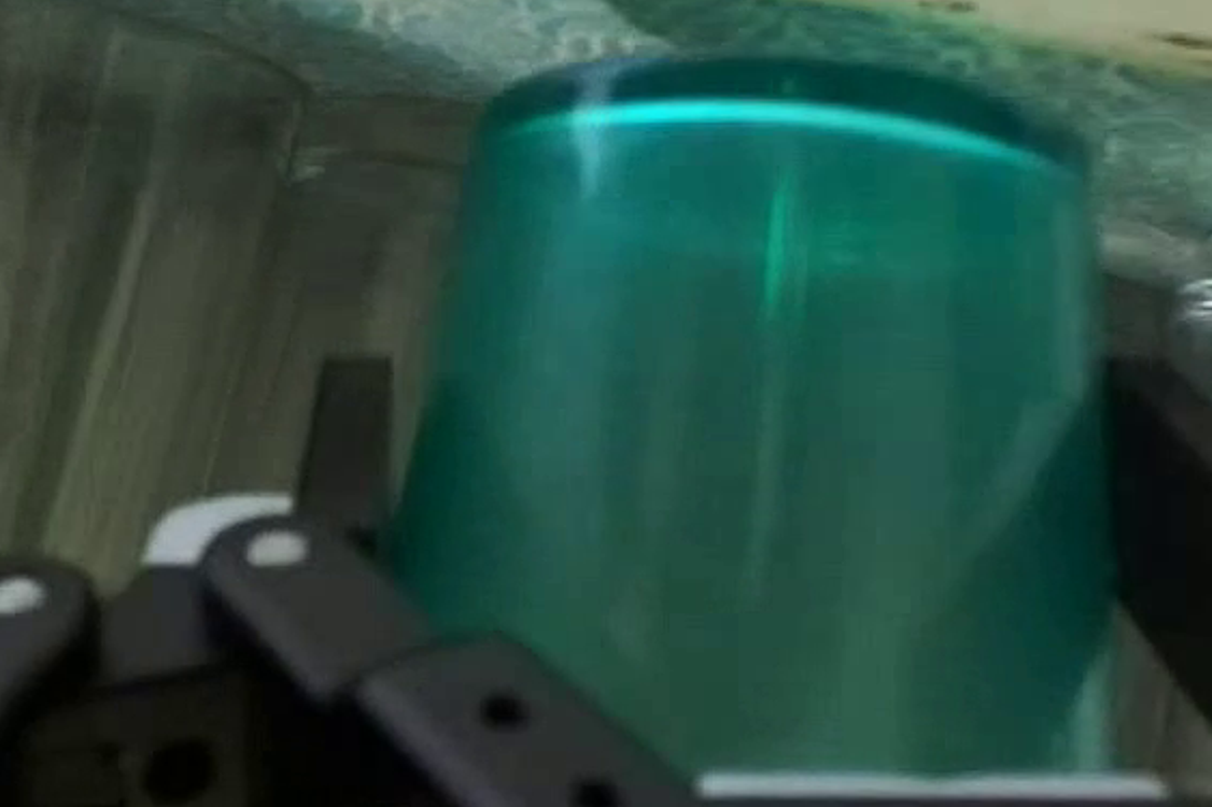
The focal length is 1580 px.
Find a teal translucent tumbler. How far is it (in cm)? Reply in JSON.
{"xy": [758, 491], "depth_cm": 13.6}
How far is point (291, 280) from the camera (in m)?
0.295
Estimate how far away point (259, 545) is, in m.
0.120
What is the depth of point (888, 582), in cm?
13.3
